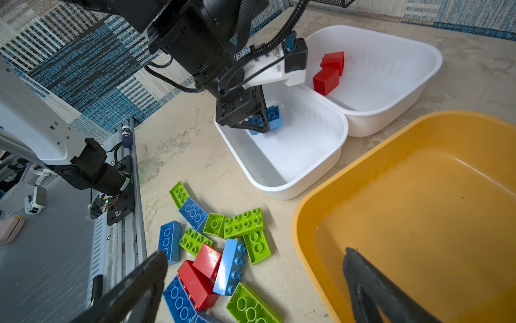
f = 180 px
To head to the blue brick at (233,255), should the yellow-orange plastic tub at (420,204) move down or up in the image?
Down
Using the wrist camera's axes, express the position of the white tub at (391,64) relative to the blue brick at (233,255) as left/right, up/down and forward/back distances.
270 millimeters right, 280 millimeters up, 69 millimeters forward
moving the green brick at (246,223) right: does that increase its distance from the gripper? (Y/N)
N
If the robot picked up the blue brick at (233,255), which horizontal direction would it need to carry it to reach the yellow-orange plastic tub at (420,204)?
Right
